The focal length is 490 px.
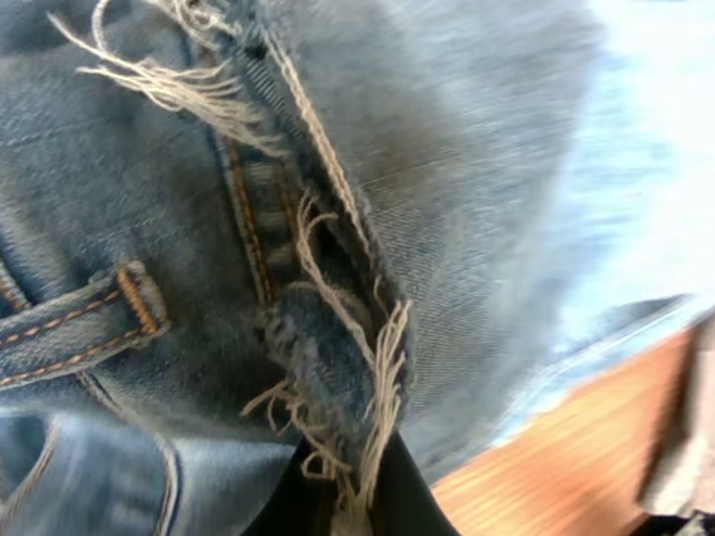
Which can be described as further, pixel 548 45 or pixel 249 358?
pixel 548 45

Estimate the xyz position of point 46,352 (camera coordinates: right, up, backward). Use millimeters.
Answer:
(-90, -25, -139)

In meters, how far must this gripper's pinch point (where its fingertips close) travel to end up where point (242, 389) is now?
0.088

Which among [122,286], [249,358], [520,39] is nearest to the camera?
[122,286]

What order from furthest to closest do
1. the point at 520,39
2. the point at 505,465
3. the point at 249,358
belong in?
the point at 505,465
the point at 520,39
the point at 249,358

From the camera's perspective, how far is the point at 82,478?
0.155 meters

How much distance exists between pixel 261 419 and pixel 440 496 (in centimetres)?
15.2

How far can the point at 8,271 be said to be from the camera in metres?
0.132

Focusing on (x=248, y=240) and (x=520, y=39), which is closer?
(x=248, y=240)

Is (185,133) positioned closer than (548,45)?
Yes

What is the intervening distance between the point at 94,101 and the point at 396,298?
0.399 ft

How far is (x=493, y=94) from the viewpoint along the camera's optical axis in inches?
7.92

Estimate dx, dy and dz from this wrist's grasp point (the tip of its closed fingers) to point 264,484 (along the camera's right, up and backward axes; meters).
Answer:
(-0.034, -0.048, -0.086)

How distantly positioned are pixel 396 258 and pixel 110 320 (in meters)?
0.102

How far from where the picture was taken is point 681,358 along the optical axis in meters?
0.445

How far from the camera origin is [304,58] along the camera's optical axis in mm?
159

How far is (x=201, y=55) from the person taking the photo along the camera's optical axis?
143mm

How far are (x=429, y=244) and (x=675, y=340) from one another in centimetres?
34.8

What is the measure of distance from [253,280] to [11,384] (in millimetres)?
77

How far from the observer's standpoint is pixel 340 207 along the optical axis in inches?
6.94

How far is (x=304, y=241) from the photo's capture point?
0.174 meters

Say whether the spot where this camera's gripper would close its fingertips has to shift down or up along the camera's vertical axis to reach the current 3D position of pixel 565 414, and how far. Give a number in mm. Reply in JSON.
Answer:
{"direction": "down", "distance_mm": 70}

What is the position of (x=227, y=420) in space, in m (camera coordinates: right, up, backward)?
(-0.047, -0.055, -0.173)

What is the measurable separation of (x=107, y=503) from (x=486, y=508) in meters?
0.241

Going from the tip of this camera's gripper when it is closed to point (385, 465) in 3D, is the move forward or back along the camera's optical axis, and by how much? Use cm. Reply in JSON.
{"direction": "back", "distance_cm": 2.3}

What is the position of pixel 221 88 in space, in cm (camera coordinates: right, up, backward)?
(-4.2, 5.5, -14.9)

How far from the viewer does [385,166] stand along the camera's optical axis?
7.16 inches
